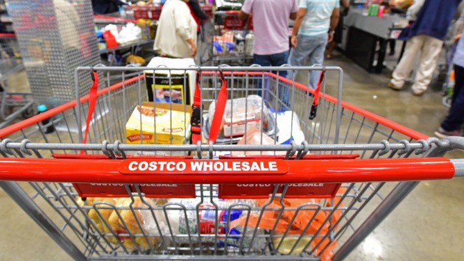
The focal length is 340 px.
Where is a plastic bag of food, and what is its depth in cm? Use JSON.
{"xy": [295, 226], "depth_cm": 96.9}
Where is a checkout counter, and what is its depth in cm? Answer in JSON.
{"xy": [370, 37], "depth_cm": 416.3}
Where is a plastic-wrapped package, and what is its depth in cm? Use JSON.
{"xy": [209, 223], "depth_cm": 100.3}
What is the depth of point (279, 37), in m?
2.542
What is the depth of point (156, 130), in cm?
121.6
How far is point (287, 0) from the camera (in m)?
2.381
